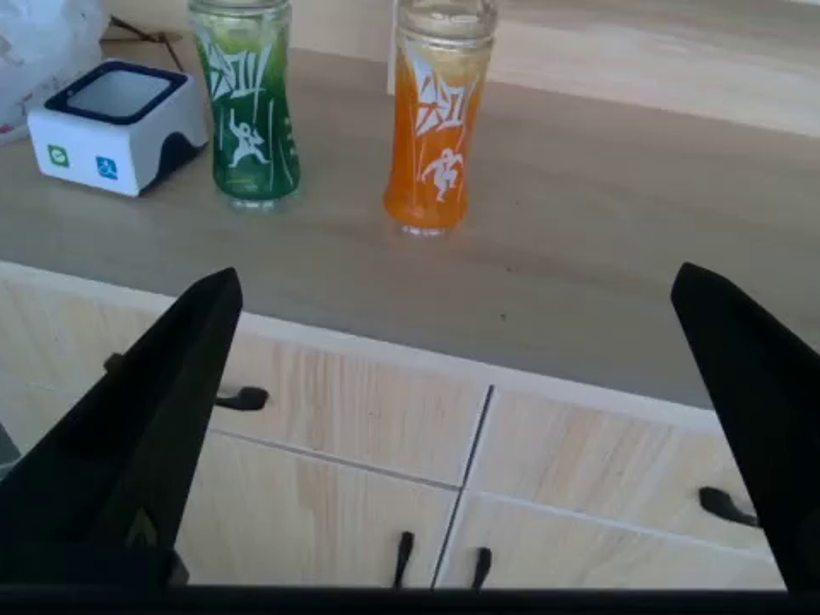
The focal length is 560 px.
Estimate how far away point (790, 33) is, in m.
0.62
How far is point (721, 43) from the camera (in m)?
0.63
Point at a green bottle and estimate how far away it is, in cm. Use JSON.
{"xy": [241, 26], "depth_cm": 35.3}
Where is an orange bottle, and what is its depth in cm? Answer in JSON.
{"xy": [434, 137], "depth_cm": 37.8}
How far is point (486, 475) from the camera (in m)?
0.45
